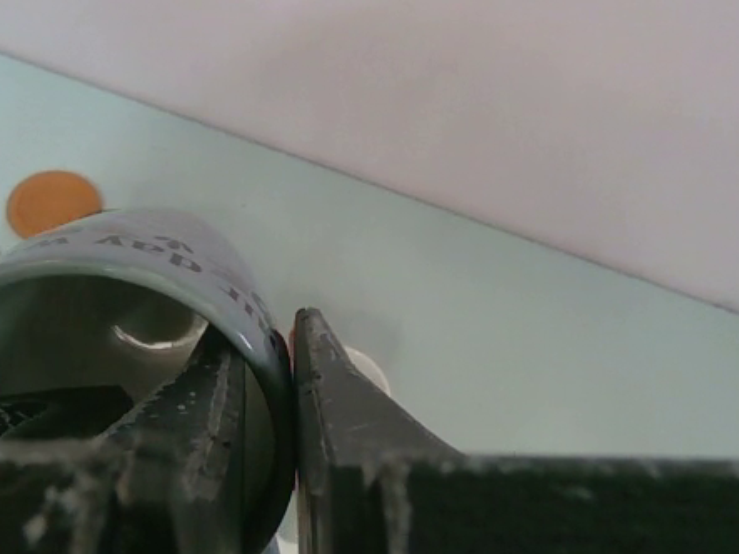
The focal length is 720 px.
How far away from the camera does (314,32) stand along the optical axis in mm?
662

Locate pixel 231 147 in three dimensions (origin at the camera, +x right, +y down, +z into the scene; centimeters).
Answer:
(-15.5, -14.3, 78.0)

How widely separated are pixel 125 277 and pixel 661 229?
0.734 metres

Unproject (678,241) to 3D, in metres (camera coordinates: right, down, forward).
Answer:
(0.309, -0.038, 0.772)

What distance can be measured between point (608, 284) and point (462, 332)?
0.188 m

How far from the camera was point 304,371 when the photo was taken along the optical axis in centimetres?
10.9

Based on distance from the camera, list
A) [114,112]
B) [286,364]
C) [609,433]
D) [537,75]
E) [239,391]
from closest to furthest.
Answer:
[239,391], [286,364], [537,75], [609,433], [114,112]

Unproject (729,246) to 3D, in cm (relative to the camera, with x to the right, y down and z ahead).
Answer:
(35.4, -3.2, 76.2)

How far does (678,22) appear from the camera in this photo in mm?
582

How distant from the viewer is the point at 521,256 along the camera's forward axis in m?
0.801

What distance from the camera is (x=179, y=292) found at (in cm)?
11.0

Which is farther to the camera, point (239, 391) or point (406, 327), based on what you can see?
point (406, 327)

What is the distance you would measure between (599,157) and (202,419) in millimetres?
675

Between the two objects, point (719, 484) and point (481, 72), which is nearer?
point (719, 484)

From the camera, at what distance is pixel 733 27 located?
0.578 meters

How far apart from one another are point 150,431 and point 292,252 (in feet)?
2.126

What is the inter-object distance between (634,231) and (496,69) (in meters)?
0.242

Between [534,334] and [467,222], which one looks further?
[467,222]

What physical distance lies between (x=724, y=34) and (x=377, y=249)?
0.356 metres

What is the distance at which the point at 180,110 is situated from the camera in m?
0.782

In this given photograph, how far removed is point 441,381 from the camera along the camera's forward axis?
2.279ft

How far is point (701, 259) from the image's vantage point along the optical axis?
0.786 m

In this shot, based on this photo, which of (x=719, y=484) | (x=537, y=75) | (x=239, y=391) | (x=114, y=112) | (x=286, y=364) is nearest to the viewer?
(x=719, y=484)
